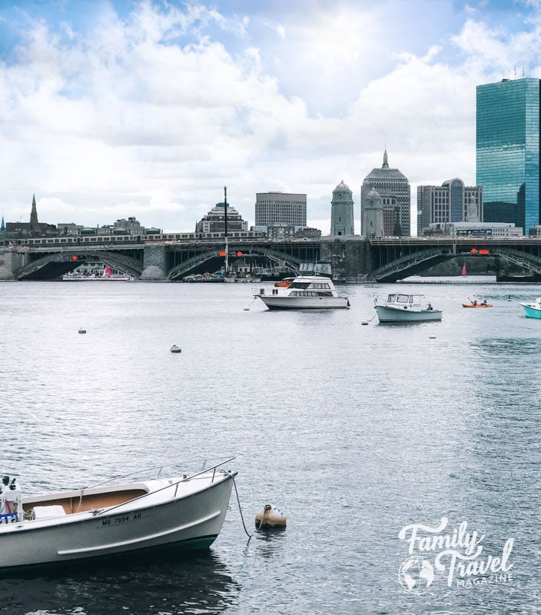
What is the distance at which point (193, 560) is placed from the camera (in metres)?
31.2

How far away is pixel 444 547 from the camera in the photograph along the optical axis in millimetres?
32094

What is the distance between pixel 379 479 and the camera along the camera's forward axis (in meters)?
40.0

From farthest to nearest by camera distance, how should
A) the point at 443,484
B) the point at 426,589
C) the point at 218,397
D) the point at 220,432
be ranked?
the point at 218,397, the point at 220,432, the point at 443,484, the point at 426,589

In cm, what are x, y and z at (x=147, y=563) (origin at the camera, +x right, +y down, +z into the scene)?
(-388, 812, 3084)

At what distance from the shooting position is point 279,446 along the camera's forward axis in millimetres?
46281

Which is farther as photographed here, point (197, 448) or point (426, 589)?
point (197, 448)

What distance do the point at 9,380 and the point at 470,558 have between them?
156 feet

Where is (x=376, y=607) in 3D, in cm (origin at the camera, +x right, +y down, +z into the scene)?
(299, 848, 2750)

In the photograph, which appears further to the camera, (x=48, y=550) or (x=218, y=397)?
(x=218, y=397)

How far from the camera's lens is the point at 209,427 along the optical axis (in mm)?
51156

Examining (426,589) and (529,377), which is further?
(529,377)

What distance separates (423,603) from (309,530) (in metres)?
6.43

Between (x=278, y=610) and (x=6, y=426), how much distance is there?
28007 mm

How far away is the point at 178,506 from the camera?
99.3 ft

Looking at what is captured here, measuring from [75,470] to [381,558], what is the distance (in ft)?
51.9

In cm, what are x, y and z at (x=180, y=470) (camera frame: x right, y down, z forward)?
(-380, 693, 4128)

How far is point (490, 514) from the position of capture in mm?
35031

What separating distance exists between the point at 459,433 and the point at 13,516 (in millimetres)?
26692

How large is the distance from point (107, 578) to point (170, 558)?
2.40 metres

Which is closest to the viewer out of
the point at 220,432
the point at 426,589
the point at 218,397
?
the point at 426,589

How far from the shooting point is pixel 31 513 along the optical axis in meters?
30.4

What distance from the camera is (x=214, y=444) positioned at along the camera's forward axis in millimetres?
46594
